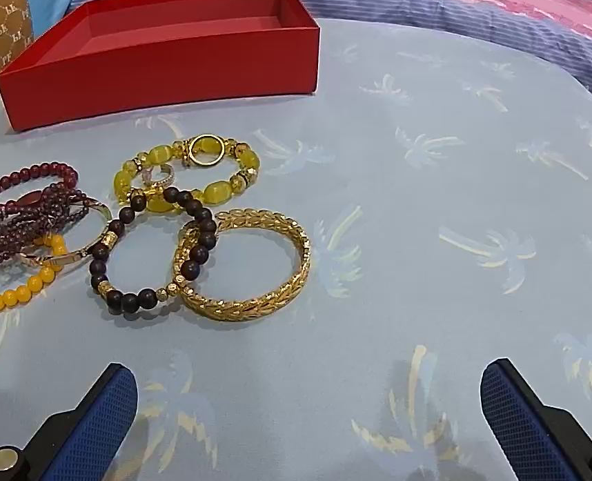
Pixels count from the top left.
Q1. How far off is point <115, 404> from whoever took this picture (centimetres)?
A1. Approx. 9.8 centimetres

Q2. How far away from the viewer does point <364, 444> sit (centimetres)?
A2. Approx. 12.7 centimetres

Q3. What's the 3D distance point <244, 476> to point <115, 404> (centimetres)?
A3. Approx. 4.9 centimetres

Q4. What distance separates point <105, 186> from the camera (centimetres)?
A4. Approx. 22.2 centimetres

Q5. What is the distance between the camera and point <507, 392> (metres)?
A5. Approx. 0.094 metres

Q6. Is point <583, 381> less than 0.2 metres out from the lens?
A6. Yes

